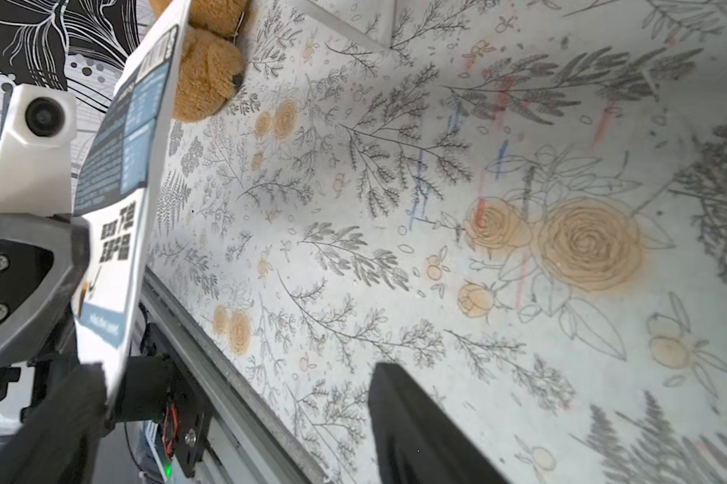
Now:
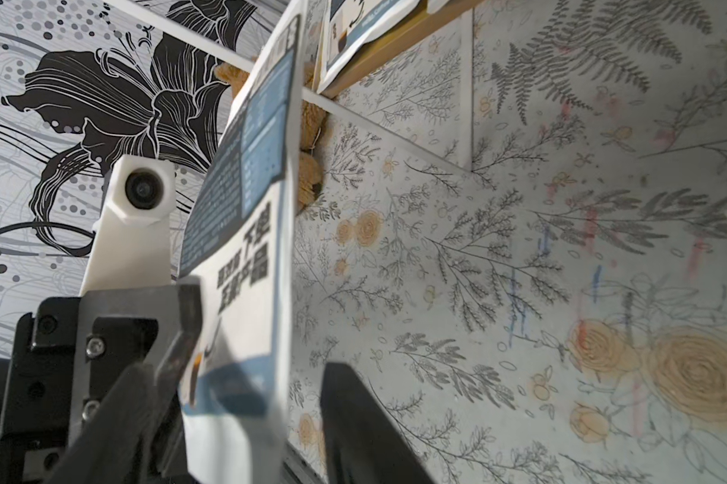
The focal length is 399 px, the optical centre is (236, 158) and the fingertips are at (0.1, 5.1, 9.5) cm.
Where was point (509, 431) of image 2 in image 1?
[400, 311]
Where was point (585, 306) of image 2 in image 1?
[486, 184]
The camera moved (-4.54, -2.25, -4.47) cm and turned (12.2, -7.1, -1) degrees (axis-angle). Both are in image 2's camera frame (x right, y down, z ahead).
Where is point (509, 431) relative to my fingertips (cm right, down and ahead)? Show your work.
Match in image 1: (400, 311)
Lens distortion: small
Without the rotation = (400, 311) rotated by (-12.2, 7.1, 1) degrees = (482, 438)
Shift in x = 482 - 509 = -27 px
Pixels from centre = 482 - 236 = 246 px
Depth = (focal length * move right - pixels from centre * move ahead) / shift = (399 * (-4.54) - 246 * (-4.47)) / (-27) = (-1811.46 - (-1099.62)) / (-27) = -711.84 / (-27) = 26.4 cm
Right of the camera ≈ 18.1 cm
Down from the camera ≈ 17.0 cm
From the fingertips = (right, down, depth) - fingertips = (18.1, 17.0, 26.4) - (0.1, 5.1, 9.5) = (18.0, 11.9, 16.9) cm
Between the fingers? no
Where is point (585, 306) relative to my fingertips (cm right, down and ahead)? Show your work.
Match in image 1: (486, 184)
Lens distortion: small, but non-square pixels can throw off triangulation
Depth ≈ 24.0 cm
Right of the camera ≈ 21.0 cm
Down from the camera ≈ 8.4 cm
From the fingertips = (right, down, depth) - fingertips = (21.0, 8.4, 24.0) - (0.1, 5.1, 9.5) = (20.9, 3.3, 14.5) cm
Between the fingers? no
